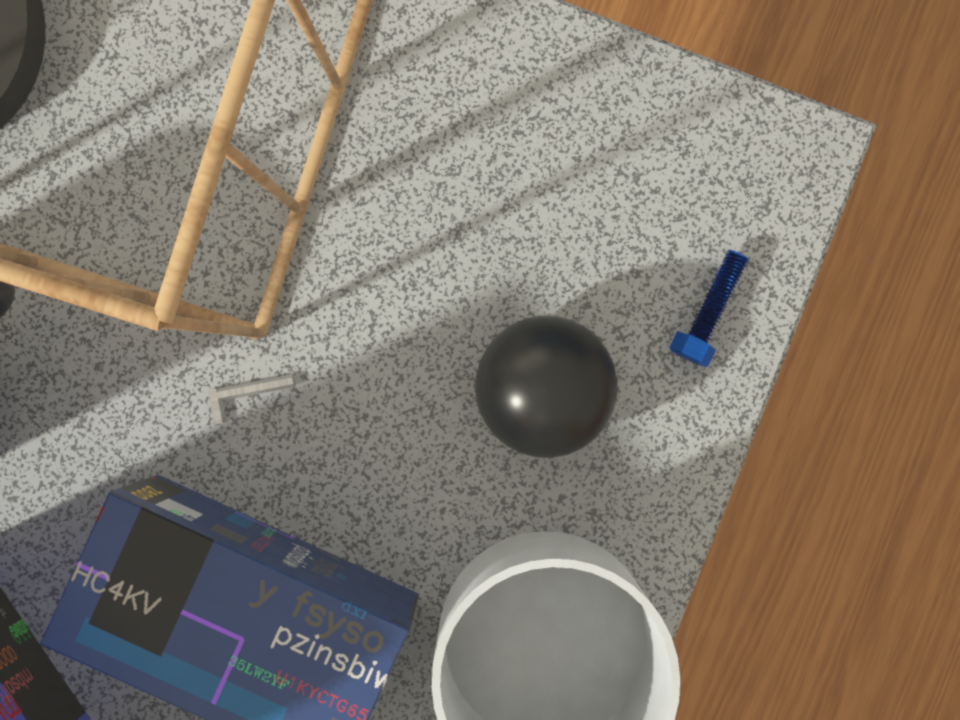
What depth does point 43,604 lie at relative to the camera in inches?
23.06

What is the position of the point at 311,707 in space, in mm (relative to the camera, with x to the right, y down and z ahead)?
(-61, 126, 507)

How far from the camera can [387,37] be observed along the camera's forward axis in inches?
23.06

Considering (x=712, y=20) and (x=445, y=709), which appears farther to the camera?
(x=712, y=20)

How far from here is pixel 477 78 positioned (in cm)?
58.6

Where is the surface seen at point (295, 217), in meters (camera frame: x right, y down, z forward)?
(-0.076, -0.059, 0.579)

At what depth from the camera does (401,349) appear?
1.922 feet

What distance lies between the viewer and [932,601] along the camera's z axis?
1443mm

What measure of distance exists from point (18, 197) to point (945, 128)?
1103 millimetres

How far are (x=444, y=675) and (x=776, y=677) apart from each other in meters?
0.975

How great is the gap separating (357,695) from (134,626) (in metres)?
0.084

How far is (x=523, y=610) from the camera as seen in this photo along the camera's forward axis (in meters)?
0.582

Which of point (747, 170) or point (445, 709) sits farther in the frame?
point (747, 170)

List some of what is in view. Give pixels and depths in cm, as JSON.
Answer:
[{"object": "box", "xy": [227, 612], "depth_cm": 50.7}, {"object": "ball", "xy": [546, 386], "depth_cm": 52.9}]

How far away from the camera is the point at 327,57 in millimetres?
524

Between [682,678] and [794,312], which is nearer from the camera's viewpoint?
[794,312]

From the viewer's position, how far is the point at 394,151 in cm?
58.6

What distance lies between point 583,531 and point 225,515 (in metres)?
0.148
